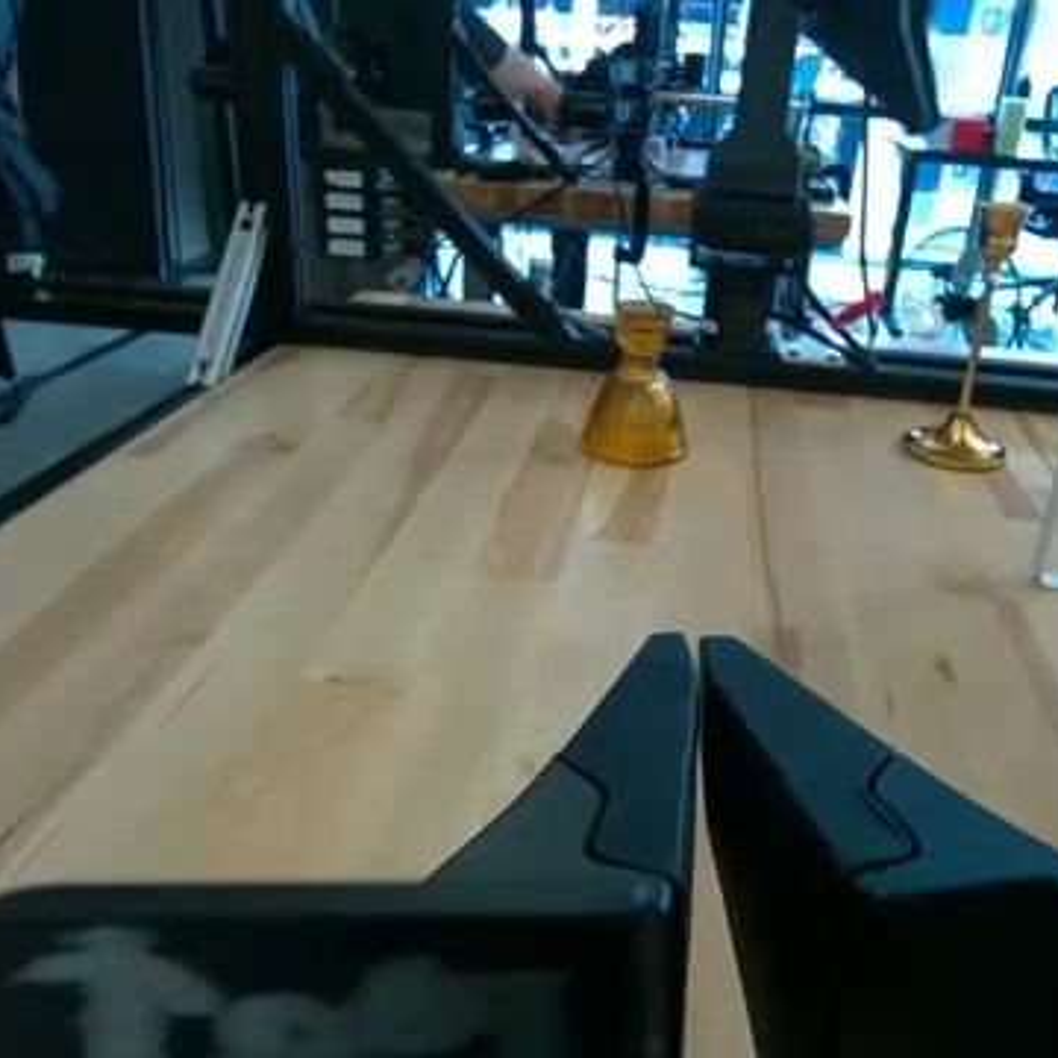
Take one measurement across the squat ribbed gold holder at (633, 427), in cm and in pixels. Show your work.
Actual size: about 9.7 cm
Opposite edges: (633, 304), (633, 465)
Size in pixels = 465 - 304 = 161 px
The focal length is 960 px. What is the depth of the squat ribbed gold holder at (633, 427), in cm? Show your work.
Distance = focal length * actual size / size in pixels = 960 * 9.7 / 161 = 57.8 cm
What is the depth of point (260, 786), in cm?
31.8
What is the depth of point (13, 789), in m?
0.309
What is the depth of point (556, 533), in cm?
49.6
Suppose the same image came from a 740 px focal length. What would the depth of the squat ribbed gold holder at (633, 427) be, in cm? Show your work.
Distance = focal length * actual size / size in pixels = 740 * 9.7 / 161 = 44.6 cm
